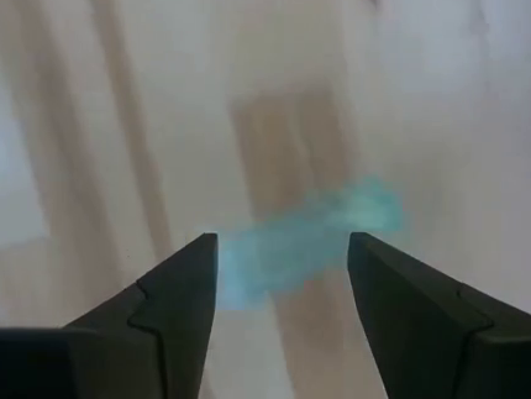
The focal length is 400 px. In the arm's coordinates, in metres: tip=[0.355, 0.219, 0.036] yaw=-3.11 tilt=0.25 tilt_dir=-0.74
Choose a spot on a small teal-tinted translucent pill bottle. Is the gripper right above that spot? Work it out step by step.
Small teal-tinted translucent pill bottle: at (304, 241)
Spot straight below the gripper: (295, 205)
Error right in the image ≈ 0.005 m
Error up in the image ≈ -0.014 m
Image right, in the arm's axes = (cos(yaw), sin(yaw)) = (cos(-3.11), sin(-3.11)) = (-1.000, -0.032)
Image up, in the arm's axes = (-sin(yaw), cos(yaw)) = (0.032, -1.000)
Move = error right × image right + error up × image up = 0.005 × (-1.000, -0.032) + (-0.014) × (0.032, -1.000) = (-0.005, 0.014) m
Target = tip + move = (0.355, 0.219) + (-0.005, 0.014) = (0.350, 0.233) m
Length of the move = √((-0.005)² + 0.014²) = 0.015 m
Lined up (within 0.02 m)? 0.015 < 0.02, so yes
